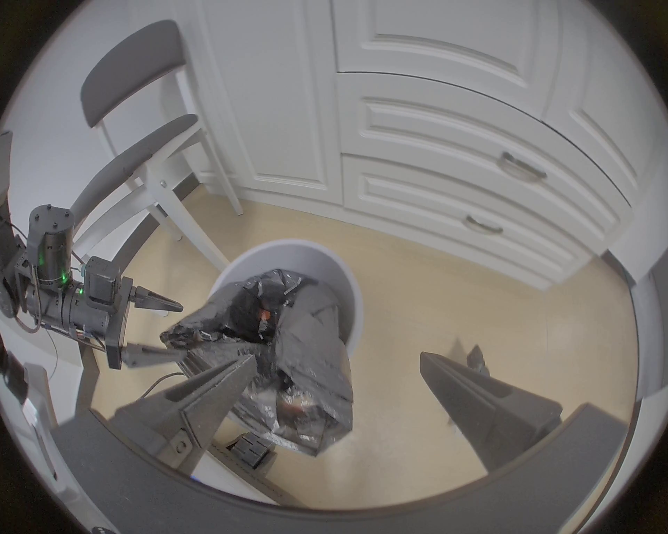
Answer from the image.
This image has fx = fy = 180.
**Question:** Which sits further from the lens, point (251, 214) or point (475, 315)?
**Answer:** Point (251, 214)

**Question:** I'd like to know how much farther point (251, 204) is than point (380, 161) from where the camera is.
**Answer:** 36.0 cm

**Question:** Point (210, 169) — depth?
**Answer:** 64.5 cm

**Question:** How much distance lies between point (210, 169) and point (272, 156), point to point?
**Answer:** 40.8 cm

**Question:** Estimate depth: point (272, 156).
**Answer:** 48.7 cm

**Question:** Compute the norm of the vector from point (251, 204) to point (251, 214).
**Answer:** 7.6 cm

